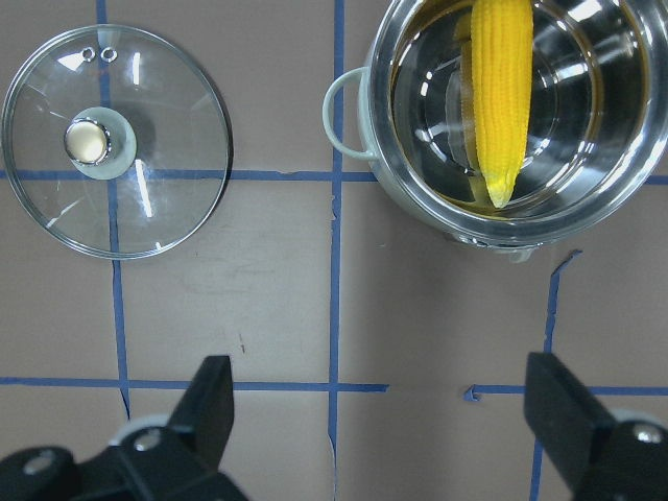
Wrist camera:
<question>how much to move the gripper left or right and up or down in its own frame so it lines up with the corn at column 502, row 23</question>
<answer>Move the gripper 0.112 m to the right and 0.168 m up.</answer>
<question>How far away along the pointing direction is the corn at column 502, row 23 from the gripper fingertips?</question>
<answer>The corn at column 502, row 23: 0.279 m.</answer>
